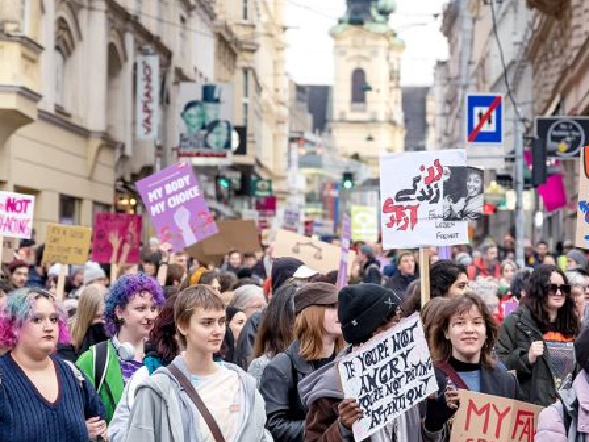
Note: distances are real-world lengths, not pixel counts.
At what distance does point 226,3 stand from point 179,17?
2024cm

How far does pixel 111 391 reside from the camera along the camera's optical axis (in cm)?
787

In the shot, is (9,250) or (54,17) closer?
(9,250)

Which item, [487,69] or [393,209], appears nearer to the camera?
[393,209]

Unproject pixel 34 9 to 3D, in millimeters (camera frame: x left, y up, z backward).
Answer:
(4578, 3726, -29155)

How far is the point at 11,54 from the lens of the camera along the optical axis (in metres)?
27.7

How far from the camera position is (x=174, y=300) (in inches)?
292

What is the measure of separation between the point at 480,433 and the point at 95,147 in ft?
97.3

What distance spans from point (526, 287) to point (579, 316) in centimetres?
49

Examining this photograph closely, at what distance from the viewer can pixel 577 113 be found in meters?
36.9

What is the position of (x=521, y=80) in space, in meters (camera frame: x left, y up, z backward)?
(-8.56, 5.29, -61.46)

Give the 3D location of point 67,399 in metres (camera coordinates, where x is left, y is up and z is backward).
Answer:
(0.91, -0.72, -6.63)

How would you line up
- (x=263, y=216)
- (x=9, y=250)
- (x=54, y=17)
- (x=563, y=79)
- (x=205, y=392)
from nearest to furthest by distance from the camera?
(x=205, y=392) → (x=9, y=250) → (x=54, y=17) → (x=563, y=79) → (x=263, y=216)

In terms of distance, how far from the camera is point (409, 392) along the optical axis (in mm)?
6248

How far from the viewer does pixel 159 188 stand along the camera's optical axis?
18426mm

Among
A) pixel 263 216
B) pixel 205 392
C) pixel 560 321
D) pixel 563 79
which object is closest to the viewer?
pixel 205 392

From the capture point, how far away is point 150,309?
827cm

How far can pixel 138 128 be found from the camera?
40.4 meters

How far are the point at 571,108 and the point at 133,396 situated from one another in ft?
111

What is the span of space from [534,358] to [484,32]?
70.8 m

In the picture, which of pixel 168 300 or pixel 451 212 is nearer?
pixel 168 300

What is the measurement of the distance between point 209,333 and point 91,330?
301 cm

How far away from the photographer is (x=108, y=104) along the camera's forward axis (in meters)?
39.6
